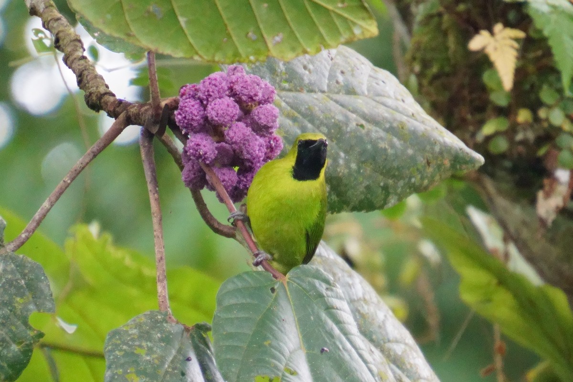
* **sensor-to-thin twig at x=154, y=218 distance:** 0.643 metres.
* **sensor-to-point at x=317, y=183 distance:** 0.945 metres.
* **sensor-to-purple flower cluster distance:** 0.678 metres.
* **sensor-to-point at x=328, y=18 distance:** 0.601 metres.
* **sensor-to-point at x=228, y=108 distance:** 0.669 metres.
